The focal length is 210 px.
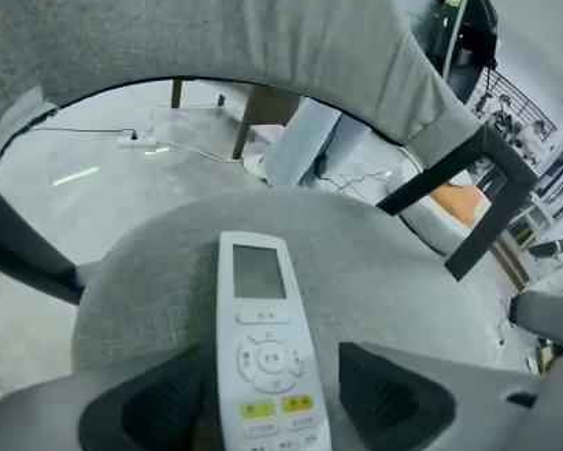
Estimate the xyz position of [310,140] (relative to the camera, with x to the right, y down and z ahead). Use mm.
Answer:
(125, -368, 872)

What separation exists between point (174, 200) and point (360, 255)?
742 millimetres

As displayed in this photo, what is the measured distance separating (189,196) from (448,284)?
2.750 ft

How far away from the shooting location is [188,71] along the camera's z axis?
0.166 meters

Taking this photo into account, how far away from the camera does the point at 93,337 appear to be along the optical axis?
8.7cm

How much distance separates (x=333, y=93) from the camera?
0.267 metres

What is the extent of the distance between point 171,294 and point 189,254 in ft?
0.113

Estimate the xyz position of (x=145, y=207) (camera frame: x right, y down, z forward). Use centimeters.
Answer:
(-49.2, -7.4, 67.5)

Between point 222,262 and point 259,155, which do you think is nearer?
point 222,262

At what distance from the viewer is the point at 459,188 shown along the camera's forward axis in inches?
50.24

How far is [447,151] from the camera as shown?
260 millimetres

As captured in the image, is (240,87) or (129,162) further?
(240,87)

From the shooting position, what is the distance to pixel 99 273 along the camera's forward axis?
0.118 metres

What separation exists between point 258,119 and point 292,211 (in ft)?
3.076

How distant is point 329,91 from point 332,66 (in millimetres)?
34

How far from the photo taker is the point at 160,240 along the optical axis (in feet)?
0.488

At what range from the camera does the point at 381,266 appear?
20.9cm

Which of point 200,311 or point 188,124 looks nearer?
point 200,311

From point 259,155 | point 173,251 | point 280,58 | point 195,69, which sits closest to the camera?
point 173,251

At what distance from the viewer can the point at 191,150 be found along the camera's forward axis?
3.317ft

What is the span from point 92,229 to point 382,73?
0.842 metres

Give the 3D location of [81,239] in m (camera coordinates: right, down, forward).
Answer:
(-0.634, 0.028, 0.499)

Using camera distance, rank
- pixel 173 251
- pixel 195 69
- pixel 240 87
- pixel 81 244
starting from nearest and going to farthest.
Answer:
pixel 173 251 → pixel 195 69 → pixel 81 244 → pixel 240 87
